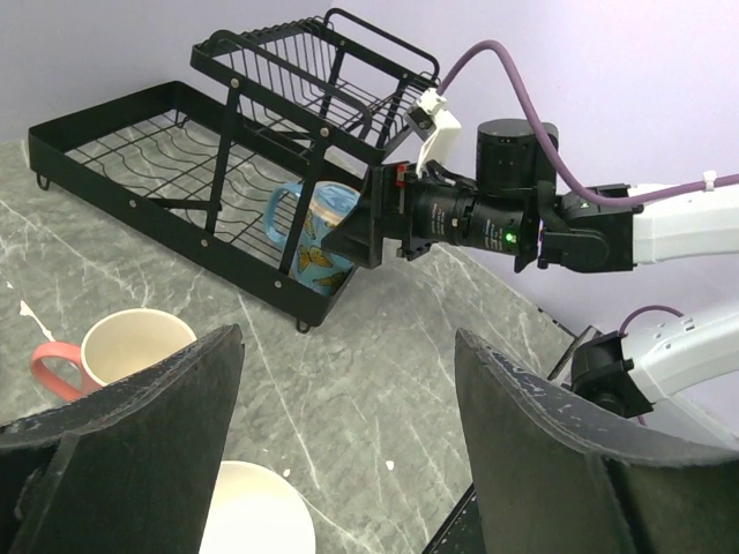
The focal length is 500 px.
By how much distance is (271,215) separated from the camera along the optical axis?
621 mm

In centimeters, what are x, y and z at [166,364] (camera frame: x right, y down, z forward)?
(-4.5, 1.9, 10.9)

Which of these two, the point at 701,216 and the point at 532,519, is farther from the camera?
the point at 701,216

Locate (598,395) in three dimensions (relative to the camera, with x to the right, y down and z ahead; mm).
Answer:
(235, 122, 510)

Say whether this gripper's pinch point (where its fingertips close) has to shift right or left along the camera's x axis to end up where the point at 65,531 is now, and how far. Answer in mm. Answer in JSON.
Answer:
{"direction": "left", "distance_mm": 33}

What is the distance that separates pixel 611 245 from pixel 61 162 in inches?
23.09

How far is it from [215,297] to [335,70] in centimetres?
35.6

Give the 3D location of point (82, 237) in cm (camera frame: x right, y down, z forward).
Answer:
(-33.2, -4.6, 57.2)

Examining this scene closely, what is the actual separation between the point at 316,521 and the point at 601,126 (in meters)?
0.646

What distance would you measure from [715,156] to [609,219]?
1.192ft

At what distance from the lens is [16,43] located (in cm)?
58.6

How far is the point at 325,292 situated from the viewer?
598 mm

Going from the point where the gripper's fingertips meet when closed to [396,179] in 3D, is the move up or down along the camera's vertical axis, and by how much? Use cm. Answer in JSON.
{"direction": "up", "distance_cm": 11.2}

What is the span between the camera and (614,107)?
704 millimetres

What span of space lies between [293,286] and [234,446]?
178 millimetres

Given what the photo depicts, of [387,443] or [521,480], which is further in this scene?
[387,443]

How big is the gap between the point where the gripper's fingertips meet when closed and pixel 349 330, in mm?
470

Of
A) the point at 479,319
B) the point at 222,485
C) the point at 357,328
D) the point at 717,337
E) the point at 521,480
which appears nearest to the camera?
the point at 521,480

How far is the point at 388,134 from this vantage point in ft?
1.529

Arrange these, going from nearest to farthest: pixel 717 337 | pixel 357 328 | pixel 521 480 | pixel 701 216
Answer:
pixel 521 480 → pixel 701 216 → pixel 717 337 → pixel 357 328

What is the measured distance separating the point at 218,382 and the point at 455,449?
1.521ft

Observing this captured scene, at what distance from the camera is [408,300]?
70.5 centimetres

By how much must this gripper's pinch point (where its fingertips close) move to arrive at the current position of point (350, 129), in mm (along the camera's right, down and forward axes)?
(-11, -152, 306)

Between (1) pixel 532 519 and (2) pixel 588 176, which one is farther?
(2) pixel 588 176

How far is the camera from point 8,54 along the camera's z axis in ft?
1.932

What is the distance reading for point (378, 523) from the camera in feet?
1.468

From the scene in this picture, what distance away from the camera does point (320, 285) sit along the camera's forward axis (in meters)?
0.589
